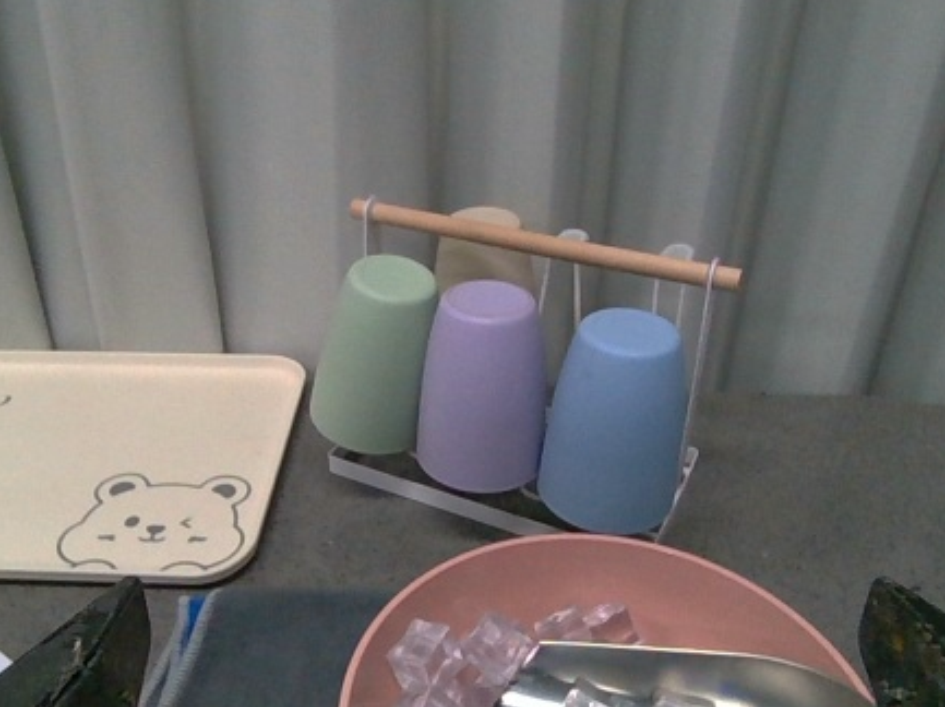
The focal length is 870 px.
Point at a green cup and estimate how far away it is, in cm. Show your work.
Pixel: (363, 406)
Endpoints: (358, 450), (389, 256)
Size in pixels = √((389 - 358)² + (450 - 256)²) = 196 px
Real size ≈ 12.1 cm
Depth = focal length × real size / size in pixels = 870 × 12.1 / 196 = 53.7 cm
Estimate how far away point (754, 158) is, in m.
0.653
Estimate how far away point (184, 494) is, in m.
0.591
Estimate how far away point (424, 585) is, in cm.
37.4
